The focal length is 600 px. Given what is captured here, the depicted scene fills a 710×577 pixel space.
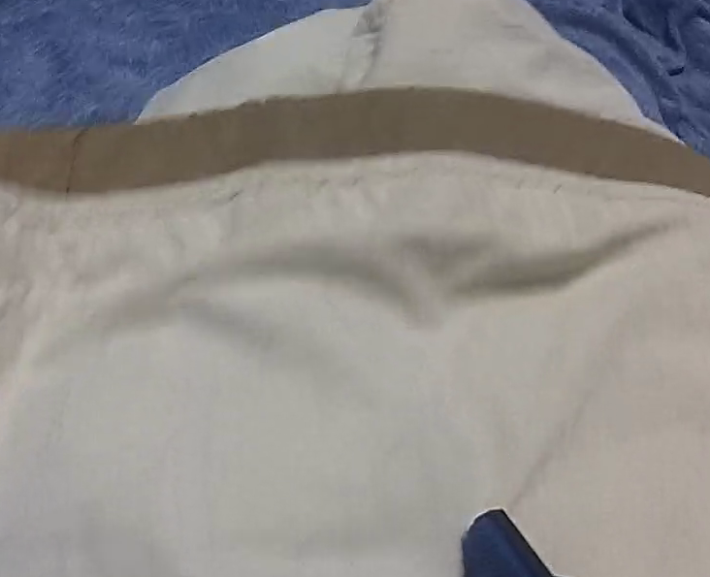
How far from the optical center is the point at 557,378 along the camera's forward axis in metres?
0.131

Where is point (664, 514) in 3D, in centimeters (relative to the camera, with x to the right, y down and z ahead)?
(7.6, 4.9, 12.0)

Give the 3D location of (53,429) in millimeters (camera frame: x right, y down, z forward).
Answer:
(-59, 28, 105)

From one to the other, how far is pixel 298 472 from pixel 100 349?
0.049 metres

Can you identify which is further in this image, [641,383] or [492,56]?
[492,56]

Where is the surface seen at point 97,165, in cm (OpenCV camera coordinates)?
(-6.7, -3.4, 14.6)

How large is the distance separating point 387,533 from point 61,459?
0.214 ft

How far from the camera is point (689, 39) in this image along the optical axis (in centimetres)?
58.6

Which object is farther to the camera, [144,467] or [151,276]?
[151,276]

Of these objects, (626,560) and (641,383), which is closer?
(626,560)

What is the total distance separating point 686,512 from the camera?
0.396ft

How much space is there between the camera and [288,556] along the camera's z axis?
0.329 feet

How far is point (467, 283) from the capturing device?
0.137m

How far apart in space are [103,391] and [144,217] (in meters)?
0.046

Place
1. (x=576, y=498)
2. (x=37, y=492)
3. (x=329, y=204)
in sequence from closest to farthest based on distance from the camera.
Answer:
(x=37, y=492)
(x=576, y=498)
(x=329, y=204)

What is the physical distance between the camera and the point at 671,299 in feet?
0.488

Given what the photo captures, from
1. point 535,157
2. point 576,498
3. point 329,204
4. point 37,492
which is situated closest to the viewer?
point 37,492

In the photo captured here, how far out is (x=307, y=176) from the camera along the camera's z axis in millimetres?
144

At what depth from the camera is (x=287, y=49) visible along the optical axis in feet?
0.650

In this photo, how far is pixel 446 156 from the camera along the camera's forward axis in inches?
6.07

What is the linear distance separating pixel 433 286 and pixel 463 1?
0.396 ft

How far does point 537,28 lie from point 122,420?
202mm
